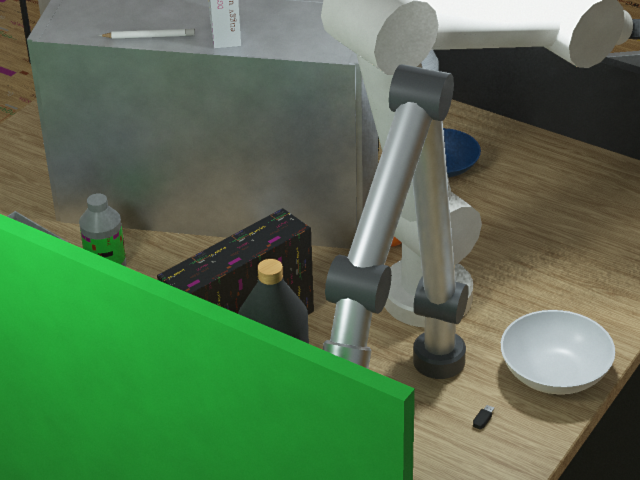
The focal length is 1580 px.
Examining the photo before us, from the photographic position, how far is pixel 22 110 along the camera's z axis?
2.775m

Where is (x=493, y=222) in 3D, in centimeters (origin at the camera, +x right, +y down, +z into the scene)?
(27.4, -2.8, 249.3)

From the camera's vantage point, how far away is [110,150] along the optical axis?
2.411 meters

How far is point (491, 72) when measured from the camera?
105.81 inches

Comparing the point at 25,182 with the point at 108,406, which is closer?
the point at 108,406

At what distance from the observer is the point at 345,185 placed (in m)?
2.374

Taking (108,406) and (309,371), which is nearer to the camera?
(309,371)

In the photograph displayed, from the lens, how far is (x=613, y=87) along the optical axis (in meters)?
2.563

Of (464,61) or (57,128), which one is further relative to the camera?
(464,61)

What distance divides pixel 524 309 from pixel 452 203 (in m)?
0.231

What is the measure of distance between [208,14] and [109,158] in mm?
271

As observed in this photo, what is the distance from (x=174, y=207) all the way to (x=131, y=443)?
70.2cm

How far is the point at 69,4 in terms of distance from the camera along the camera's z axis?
2.392 meters

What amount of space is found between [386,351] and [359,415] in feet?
2.342

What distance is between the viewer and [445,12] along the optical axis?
1998 mm

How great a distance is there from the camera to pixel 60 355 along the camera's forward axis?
1800 mm

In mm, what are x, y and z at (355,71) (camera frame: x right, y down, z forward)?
(51, -240, 2249)
